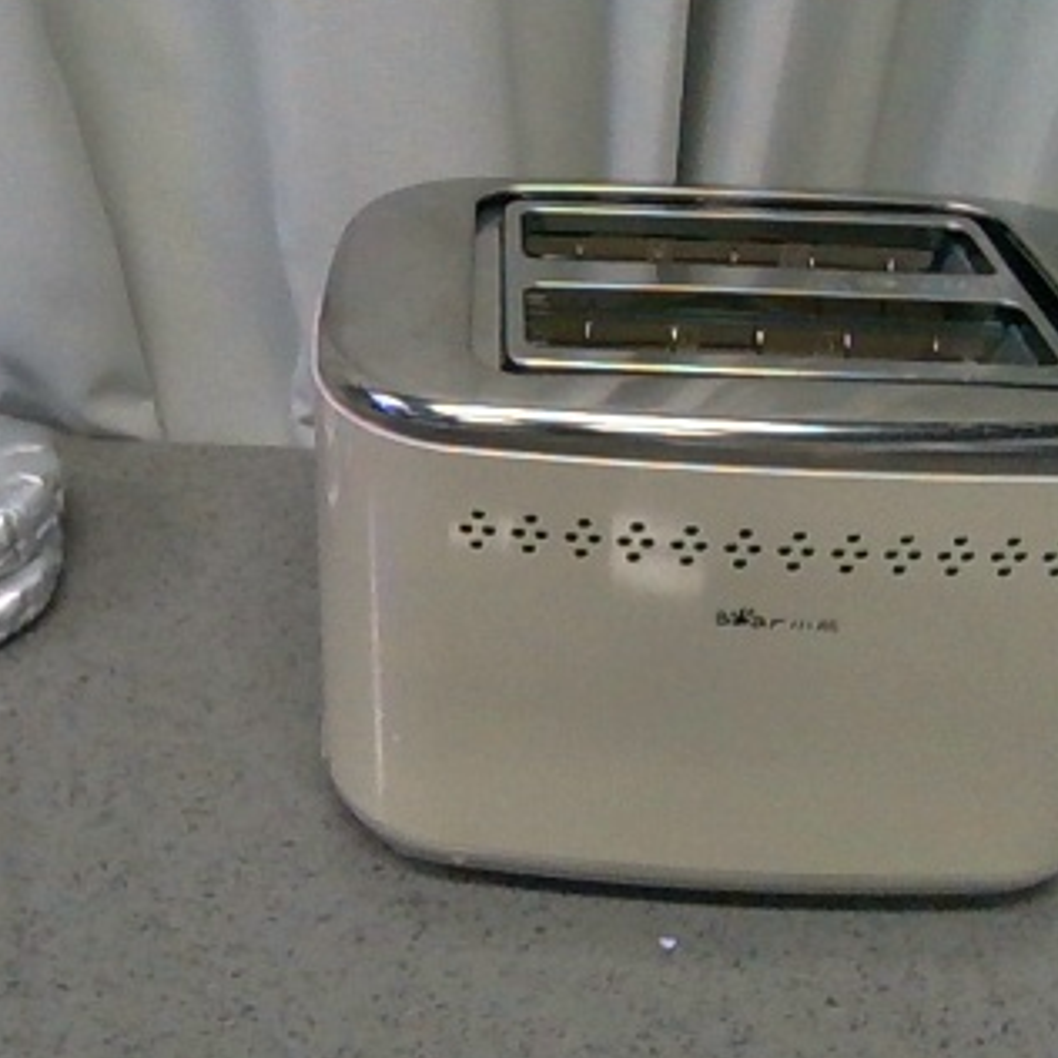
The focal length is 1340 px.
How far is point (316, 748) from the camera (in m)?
0.47
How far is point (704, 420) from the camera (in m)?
0.32
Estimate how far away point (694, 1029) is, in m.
0.38
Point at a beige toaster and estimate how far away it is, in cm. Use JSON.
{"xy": [748, 513], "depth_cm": 33.0}
